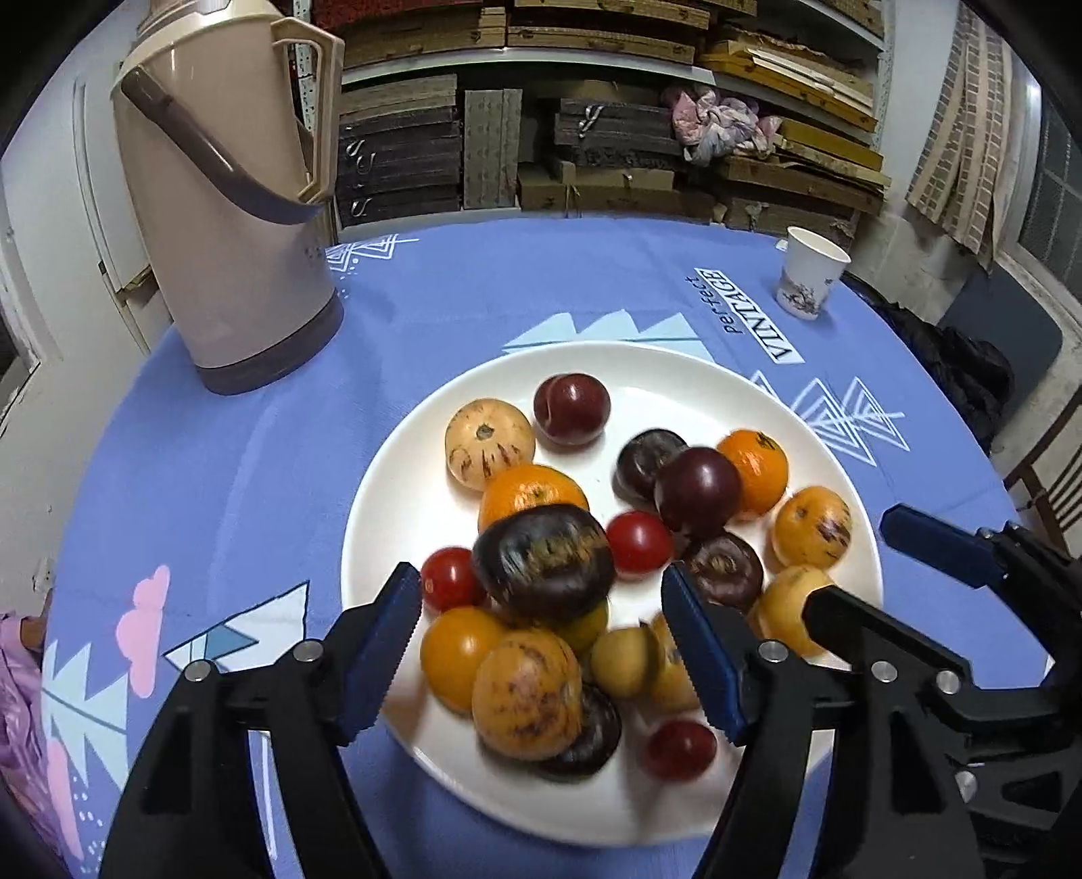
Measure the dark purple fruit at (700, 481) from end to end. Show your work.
Physical size ≈ 3.9 cm
Opposite edges: (687, 536), (709, 448)
Apparent size = sqrt((709 - 687)^2 + (536 - 448)^2) = 91 px
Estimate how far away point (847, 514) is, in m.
0.159
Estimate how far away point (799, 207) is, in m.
1.004
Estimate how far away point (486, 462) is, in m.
0.190
